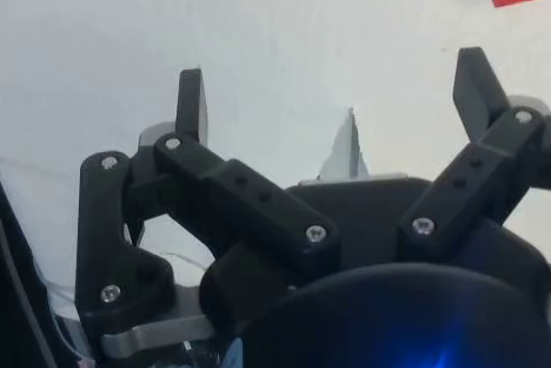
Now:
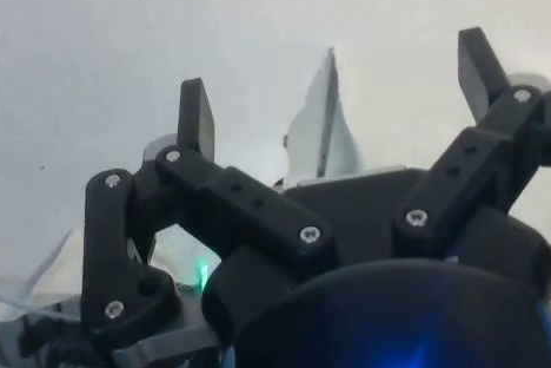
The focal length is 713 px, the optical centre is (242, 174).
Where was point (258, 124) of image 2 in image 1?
[293, 168]
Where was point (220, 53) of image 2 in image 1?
[258, 115]
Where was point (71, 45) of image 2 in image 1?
[138, 113]
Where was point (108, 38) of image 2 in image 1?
[167, 107]
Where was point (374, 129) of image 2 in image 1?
[393, 170]
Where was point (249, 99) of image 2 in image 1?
[284, 149]
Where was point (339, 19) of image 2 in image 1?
[355, 87]
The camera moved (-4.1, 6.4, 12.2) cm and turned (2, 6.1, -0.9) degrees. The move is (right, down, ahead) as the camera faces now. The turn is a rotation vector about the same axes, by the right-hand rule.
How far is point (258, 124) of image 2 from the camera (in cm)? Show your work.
Same point in image 1: (293, 168)
Lens distortion: small
Without the rotation = (293, 168) rotated by (-2, -6.1, 0.9) degrees = (217, 193)
Parallax in y = 193 − 124 = 69 px
Pixels from centre = 193 − 174 = 19 px
Depth = (focal length × move down − pixels from centre × move ahead) / parallax = (713 × 6.4 − 19 × 12.2) / 69 = (4563.2 − 231.8) / 69 = 4331.4 / 69 = 62.8 cm
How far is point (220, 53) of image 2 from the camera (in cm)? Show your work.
Same point in image 1: (258, 115)
Lens distortion: small
Without the rotation = (258, 115) rotated by (-2, -6.1, 0.9) degrees = (183, 140)
Parallax in y = 140 − 53 = 87 px
Pixels from centre = 140 − 174 = -34 px
Depth = (focal length × move down − pixels from centre × move ahead) / parallax = (713 × 6.4 − (-34) × 12.2) / 87 = (4563.2 − (-414.8)) / 87 = 4978 / 87 = 57.2 cm
